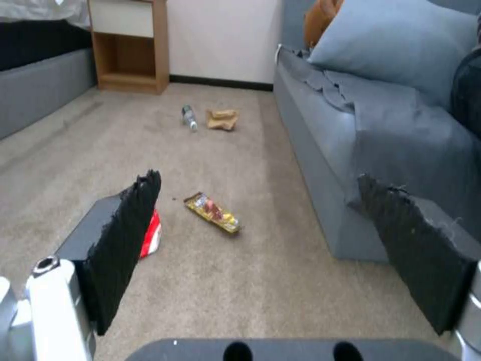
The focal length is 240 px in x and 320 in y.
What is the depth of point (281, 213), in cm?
80.5
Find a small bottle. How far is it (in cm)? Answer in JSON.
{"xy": [188, 113], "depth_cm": 127.3}
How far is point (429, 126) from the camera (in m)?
0.521
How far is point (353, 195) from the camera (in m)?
0.541
